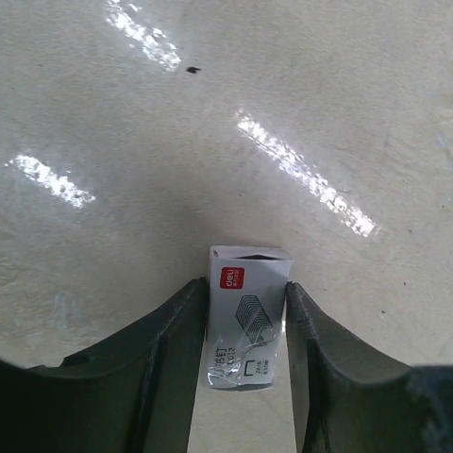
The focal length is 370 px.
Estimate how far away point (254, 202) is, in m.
0.146
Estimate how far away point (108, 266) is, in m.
0.140
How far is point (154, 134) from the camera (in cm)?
13.1
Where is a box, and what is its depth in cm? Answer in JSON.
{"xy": [247, 276], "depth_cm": 13.5}
